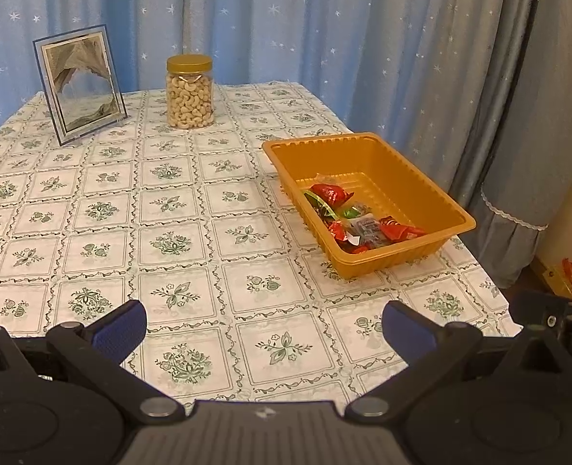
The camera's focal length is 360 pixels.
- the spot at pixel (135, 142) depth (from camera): 24.7 inches
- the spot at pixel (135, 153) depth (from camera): 23.6 inches
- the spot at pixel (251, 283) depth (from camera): 16.1 inches
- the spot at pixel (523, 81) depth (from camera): 40.8 inches
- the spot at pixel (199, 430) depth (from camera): 2.1 inches
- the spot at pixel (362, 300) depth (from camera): 15.9 inches
